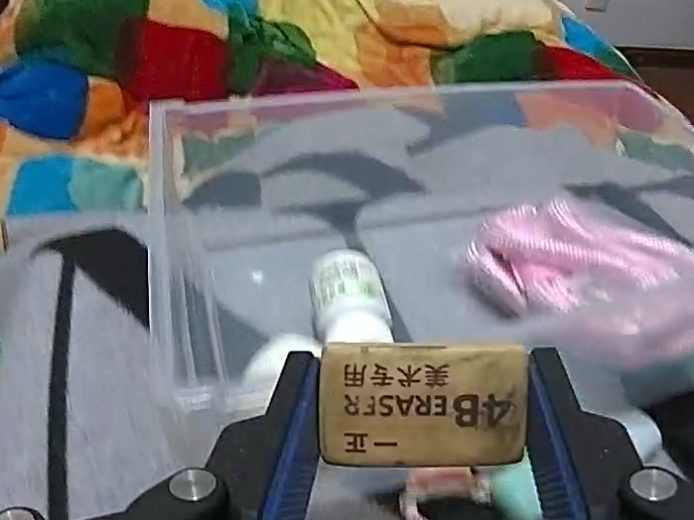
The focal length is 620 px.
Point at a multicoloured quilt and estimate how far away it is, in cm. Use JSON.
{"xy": [198, 17], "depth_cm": 66.8}
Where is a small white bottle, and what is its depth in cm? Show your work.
Position in the image: (350, 294)
Endpoints: (312, 301), (384, 293)
Size in the image = √((384 − 312)² + (301 − 293)²) = 72 px
Physical size ≈ 2.8 cm
Distance = focal length × physical size / size in the image = 620 × 2.8 / 72 = 24.1 cm
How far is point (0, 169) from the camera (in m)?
0.458
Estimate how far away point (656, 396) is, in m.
0.234
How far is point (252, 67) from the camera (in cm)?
71.6
